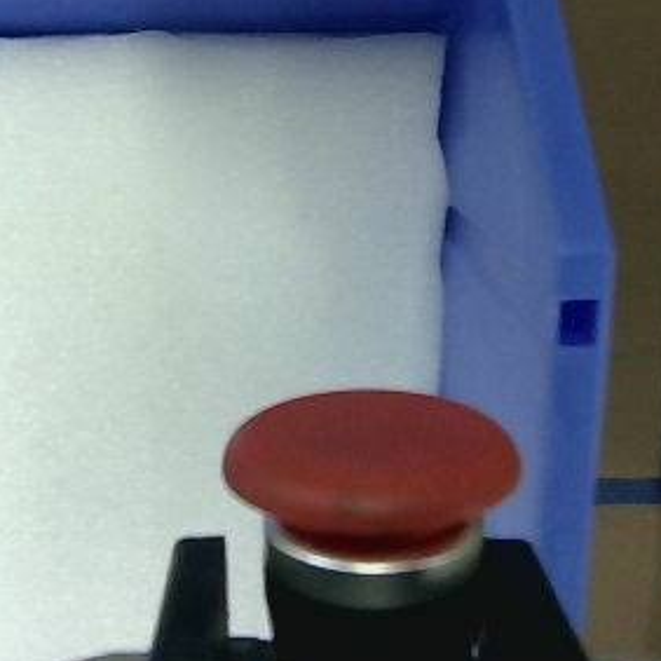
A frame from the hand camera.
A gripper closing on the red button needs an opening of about 4 cm.
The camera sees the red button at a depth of 13 cm.
